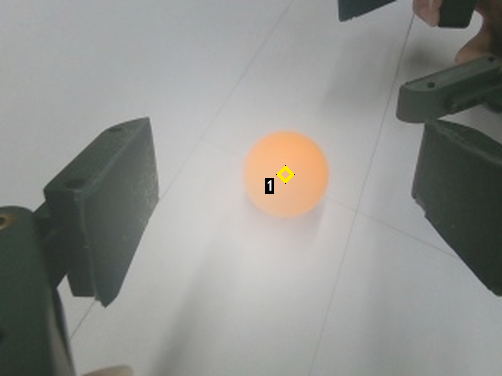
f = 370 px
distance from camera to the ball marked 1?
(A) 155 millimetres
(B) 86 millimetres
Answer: (A)
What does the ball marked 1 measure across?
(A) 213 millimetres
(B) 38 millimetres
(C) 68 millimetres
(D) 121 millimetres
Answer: (B)
